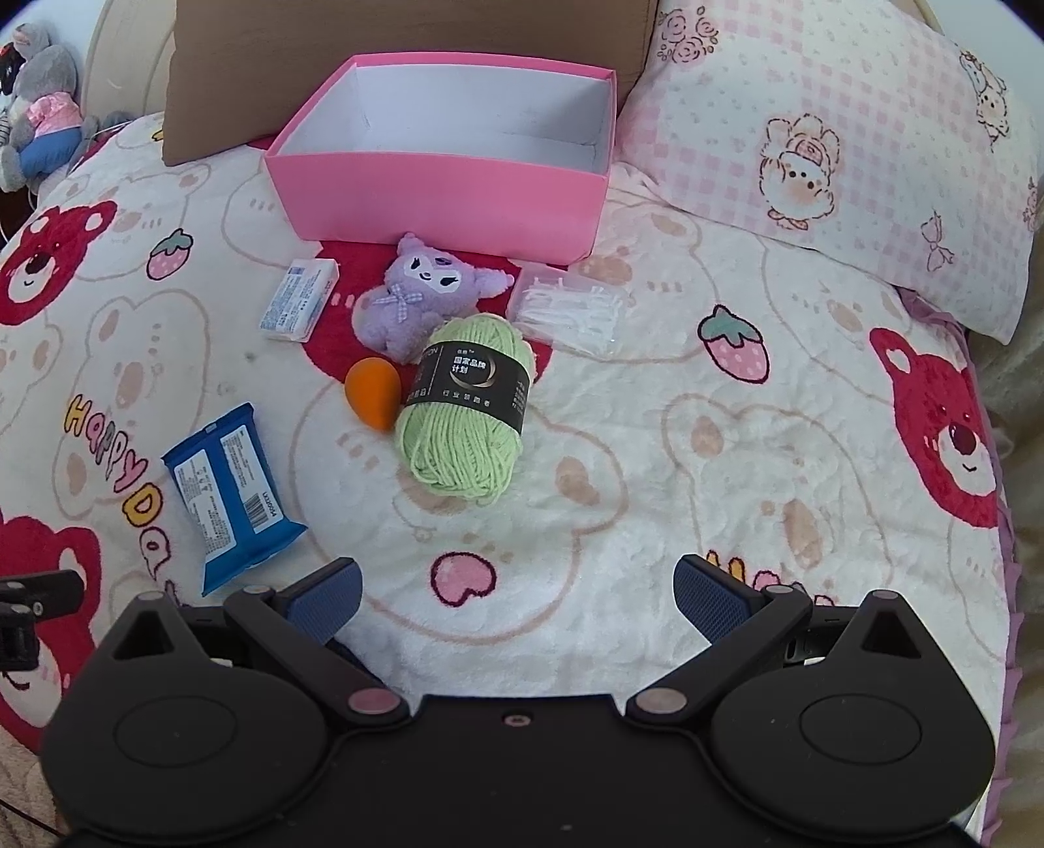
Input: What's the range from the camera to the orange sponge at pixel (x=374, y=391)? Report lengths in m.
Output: 0.310m
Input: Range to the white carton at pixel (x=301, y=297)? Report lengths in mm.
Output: 353mm
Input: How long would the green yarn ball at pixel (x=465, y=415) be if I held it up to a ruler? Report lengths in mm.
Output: 114mm
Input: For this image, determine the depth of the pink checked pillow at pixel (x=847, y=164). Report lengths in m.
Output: 0.373m
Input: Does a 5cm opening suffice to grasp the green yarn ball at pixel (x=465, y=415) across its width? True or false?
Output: false
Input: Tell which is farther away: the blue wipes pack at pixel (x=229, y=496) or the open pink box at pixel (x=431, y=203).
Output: the open pink box
